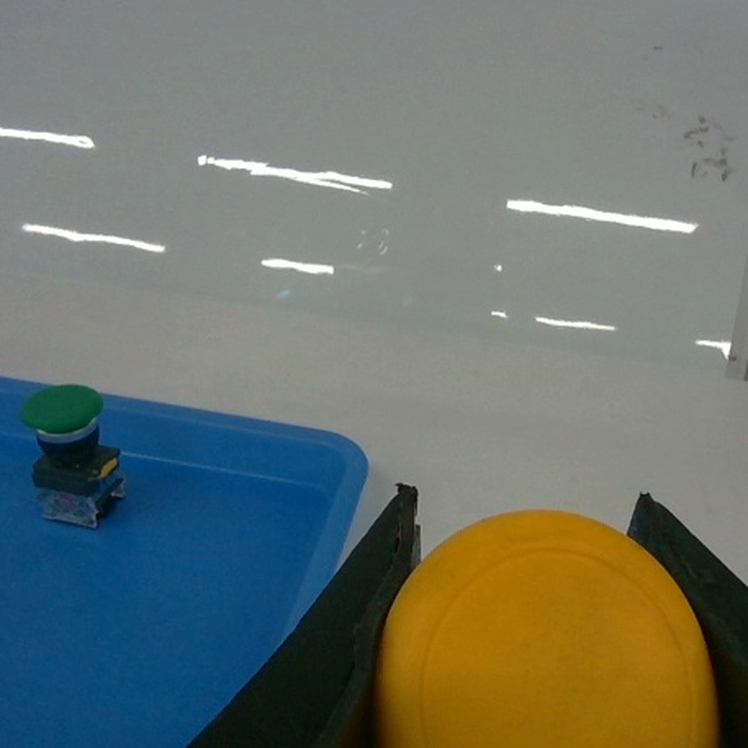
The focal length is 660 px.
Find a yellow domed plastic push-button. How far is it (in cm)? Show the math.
Location: (539, 632)
Edge pixels: (385, 629), (699, 629)
Size in the image = 699 - 385 = 314 px
Real size: about 3.5 cm
Depth = focal length * real size / size in the image = 660 * 3.5 / 314 = 7.4 cm
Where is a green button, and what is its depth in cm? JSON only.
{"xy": [63, 408], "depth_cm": 34.3}
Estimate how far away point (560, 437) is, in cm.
51.6
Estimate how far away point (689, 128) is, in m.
0.621
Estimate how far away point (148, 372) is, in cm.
51.8
